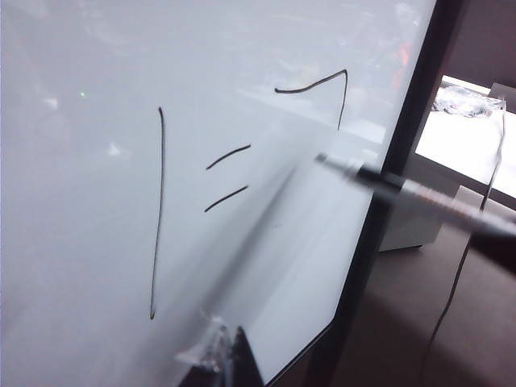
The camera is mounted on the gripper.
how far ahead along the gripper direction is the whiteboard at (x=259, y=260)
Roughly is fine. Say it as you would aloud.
One hundred fifty-eight millimetres.

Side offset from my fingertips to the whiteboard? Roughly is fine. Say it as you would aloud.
Three millimetres right.

